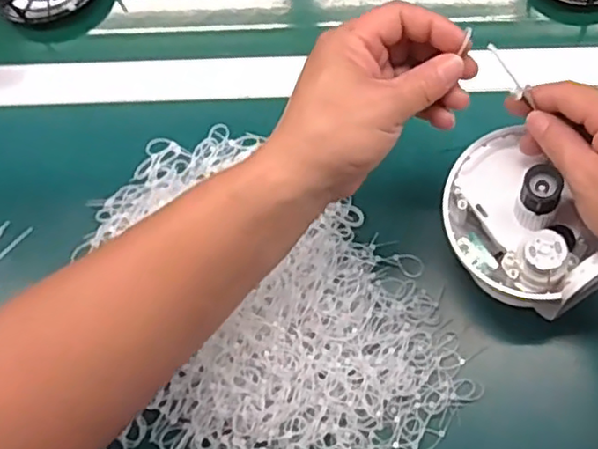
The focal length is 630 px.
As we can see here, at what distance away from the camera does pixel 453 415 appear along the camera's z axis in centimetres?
42.5

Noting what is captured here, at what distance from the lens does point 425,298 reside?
17.92 inches

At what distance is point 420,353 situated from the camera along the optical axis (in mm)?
439

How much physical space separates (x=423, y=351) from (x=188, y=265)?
0.177 meters

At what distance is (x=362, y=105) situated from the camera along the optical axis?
0.339 metres

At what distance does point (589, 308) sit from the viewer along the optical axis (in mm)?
421

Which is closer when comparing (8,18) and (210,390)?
(210,390)

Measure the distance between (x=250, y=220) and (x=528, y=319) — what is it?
0.699 ft

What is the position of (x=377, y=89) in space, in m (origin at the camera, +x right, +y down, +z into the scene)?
(0.043, -0.074, 0.340)

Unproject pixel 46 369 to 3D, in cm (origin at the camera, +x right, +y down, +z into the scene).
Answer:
(-11.8, 6.9, 35.2)

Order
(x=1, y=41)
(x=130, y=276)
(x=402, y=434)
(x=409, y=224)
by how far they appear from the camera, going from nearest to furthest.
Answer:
1. (x=130, y=276)
2. (x=402, y=434)
3. (x=409, y=224)
4. (x=1, y=41)

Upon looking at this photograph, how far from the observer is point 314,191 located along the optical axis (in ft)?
1.168

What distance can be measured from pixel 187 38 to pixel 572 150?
1.316 ft

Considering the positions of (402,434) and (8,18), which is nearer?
(402,434)

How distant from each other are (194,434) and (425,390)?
0.506ft

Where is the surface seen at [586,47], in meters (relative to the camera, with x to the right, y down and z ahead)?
(0.258, -0.159, 0.520)

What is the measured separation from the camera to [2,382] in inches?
13.73

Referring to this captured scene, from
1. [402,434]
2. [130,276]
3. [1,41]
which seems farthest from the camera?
[1,41]

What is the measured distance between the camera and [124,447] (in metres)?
0.469

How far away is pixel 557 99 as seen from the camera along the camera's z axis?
345 mm

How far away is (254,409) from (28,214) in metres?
0.249

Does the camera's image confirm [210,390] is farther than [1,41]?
No
